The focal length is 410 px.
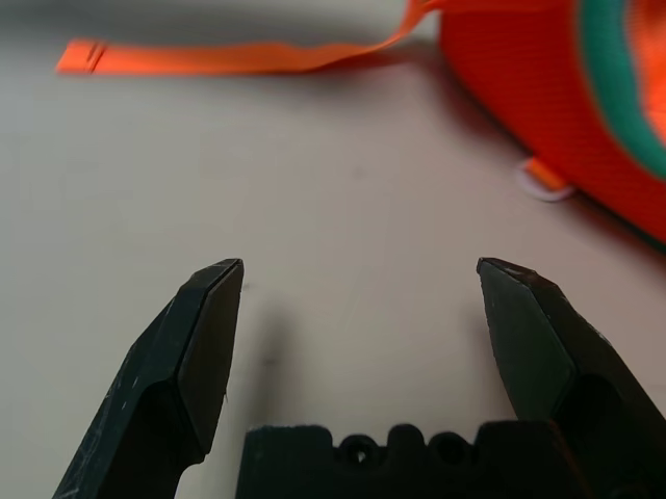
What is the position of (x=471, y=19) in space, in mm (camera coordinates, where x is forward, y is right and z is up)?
(192, 68, 108)

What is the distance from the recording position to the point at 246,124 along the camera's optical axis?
21.8 cm

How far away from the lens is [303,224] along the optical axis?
0.180m

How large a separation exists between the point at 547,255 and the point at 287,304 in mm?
114

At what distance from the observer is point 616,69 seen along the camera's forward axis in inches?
5.24

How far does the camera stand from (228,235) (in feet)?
0.568

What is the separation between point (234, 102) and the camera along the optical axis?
0.751ft

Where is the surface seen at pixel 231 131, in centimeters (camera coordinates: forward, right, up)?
(21.4, -5.0, 6.1)

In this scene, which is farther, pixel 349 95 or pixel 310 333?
pixel 349 95

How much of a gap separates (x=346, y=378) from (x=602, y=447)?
0.081 meters

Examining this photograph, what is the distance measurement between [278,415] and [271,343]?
2.5cm

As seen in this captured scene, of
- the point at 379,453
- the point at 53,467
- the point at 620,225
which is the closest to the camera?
the point at 379,453

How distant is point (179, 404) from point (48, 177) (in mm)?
162

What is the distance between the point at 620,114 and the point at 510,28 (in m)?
0.062

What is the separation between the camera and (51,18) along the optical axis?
0.896ft

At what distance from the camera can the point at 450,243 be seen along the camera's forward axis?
0.584 ft

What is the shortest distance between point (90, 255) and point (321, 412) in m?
0.109

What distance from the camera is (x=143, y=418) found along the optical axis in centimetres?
6.9

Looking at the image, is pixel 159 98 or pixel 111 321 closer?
pixel 111 321

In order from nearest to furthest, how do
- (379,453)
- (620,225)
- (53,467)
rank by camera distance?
(379,453)
(53,467)
(620,225)

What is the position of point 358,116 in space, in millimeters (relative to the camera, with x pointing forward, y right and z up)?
(227, 17, 73)

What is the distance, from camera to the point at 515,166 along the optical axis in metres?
0.209
